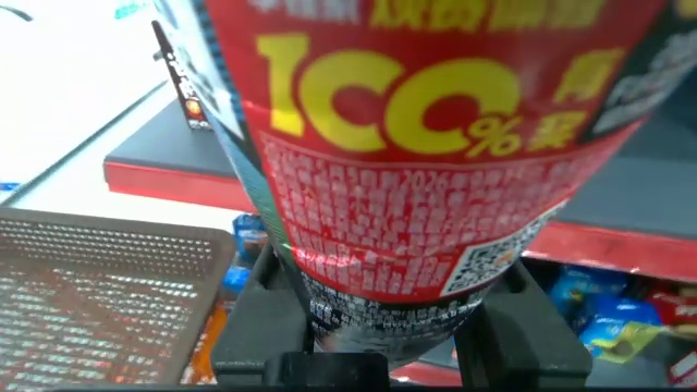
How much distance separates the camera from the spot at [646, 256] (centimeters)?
I'd say 36.2 centimeters.

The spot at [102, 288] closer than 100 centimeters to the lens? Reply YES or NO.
YES

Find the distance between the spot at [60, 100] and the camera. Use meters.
Approximately 1.740 meters.

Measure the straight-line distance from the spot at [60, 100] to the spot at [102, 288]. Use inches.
Approximately 70.4 inches.

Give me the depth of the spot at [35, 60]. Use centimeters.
161.8 centimeters.

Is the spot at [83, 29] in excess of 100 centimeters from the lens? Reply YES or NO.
YES

